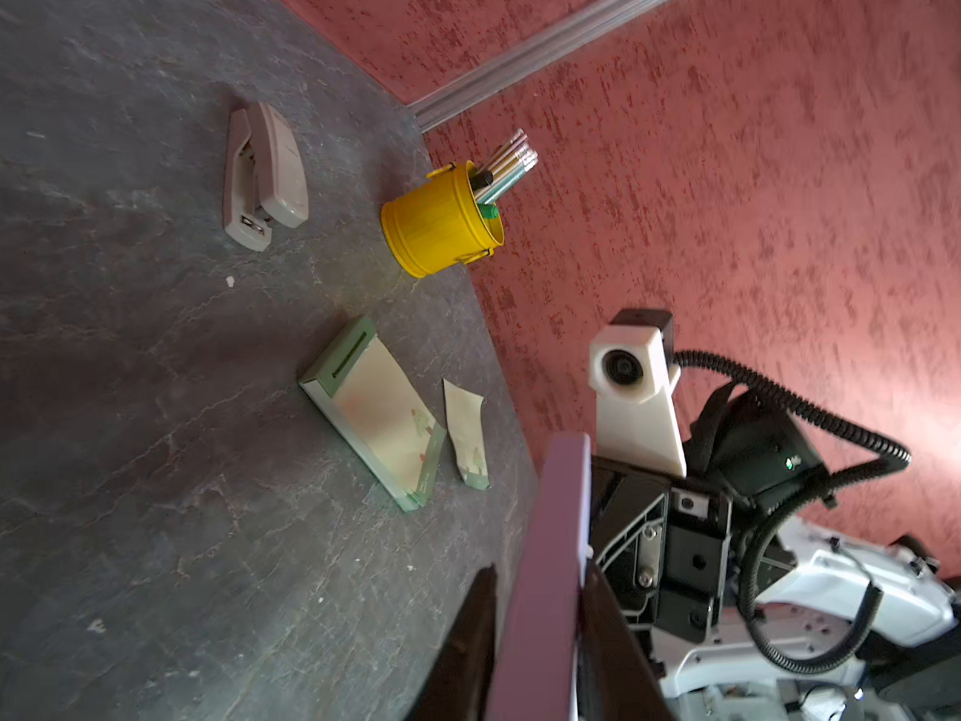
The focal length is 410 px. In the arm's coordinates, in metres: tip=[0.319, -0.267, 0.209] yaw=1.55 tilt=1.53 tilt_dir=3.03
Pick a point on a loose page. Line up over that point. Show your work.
Loose page: pixel (465, 435)
Spot straight below the gripper: below the image
Gap right in the image ≈ 0.200 m
Gap up in the image ≈ 0.328 m
Image right, in the arm's axes = (cos(yaw), sin(yaw)) = (cos(1.55), sin(1.55)) = (0.021, 1.000)
Image up, in the arm's axes = (-sin(yaw), cos(yaw)) = (-1.000, 0.021)
Move = gap right * image right + gap up * image up = 0.200 * (0.021, 1.000) + 0.328 * (-1.000, 0.021) = (-0.324, 0.207) m
New position = tip + move = (0.319, -0.267) + (-0.324, 0.207) = (-0.005, -0.060) m
Length of the move = sqrt((-0.324)^2 + 0.207^2) = 0.384 m
Lined up to begin with (within 0.02 m)? 0.384 >= 0.02, so no
